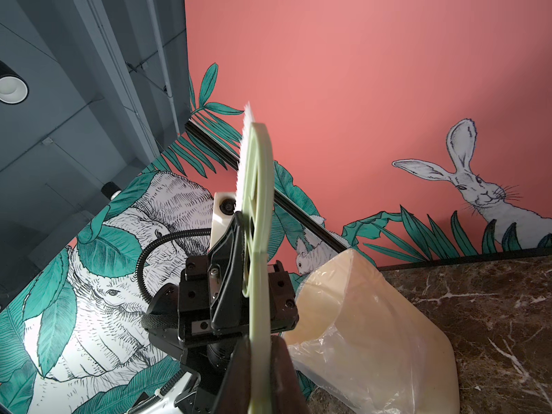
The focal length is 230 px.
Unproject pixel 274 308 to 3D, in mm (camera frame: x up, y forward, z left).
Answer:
(-77, 186, 2)

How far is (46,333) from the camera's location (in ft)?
2.148

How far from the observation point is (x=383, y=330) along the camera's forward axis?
38.6cm

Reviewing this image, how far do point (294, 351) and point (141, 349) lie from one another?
1.907ft

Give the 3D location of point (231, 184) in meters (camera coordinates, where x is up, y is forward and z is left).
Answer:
(0.085, 0.959, 0.190)

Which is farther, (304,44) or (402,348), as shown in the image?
(304,44)

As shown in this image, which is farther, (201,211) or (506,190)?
(201,211)

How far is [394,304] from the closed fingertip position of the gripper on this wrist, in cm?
41.2

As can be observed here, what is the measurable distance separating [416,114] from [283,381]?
52.4cm

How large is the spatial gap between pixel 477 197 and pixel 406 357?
0.342 metres

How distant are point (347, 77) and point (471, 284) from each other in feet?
1.650

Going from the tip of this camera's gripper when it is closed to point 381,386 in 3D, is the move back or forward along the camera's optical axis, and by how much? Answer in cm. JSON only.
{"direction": "forward", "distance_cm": 27.9}

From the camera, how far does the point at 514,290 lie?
468 millimetres

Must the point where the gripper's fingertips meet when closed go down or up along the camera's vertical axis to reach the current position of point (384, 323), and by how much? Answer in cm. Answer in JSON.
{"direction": "down", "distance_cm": 12.6}

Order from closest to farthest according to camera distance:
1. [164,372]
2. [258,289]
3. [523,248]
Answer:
[258,289]
[523,248]
[164,372]

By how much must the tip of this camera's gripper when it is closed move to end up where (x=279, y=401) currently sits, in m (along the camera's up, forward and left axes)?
(0.004, -0.031, -0.009)

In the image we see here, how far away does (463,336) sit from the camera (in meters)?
0.488

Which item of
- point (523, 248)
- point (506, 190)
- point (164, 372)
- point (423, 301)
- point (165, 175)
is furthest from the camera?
point (165, 175)

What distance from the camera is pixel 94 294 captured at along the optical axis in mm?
715

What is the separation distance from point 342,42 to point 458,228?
0.477m

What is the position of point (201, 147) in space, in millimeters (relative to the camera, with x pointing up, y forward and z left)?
(233, 976, 322)

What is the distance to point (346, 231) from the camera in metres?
0.894

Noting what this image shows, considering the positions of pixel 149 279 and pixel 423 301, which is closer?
pixel 423 301

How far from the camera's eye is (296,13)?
46.7cm

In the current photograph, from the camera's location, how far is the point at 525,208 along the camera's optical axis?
0.473m

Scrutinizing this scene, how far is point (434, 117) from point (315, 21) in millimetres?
277

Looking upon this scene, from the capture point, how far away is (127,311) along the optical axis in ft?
2.385
